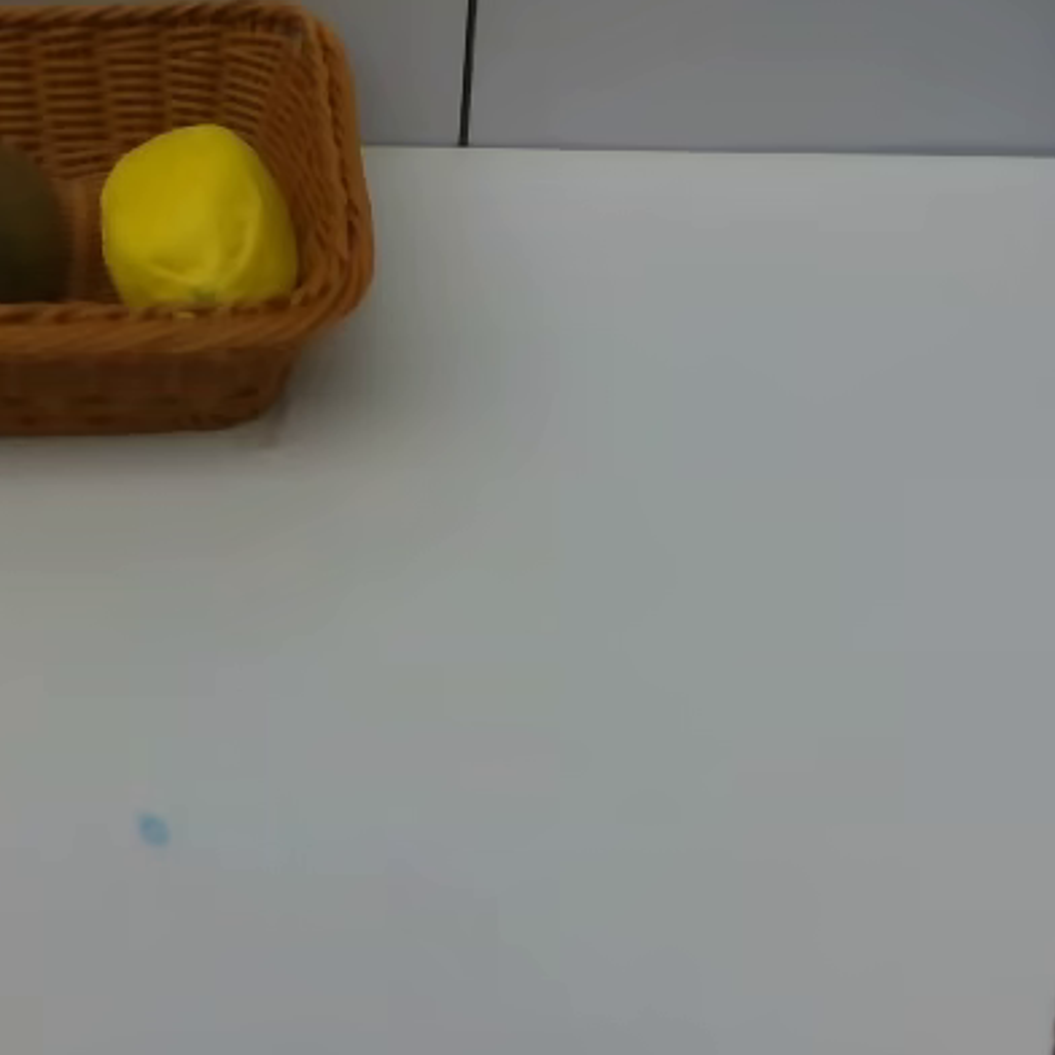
The real-world width of the lemon is close to 5.6 centimetres.
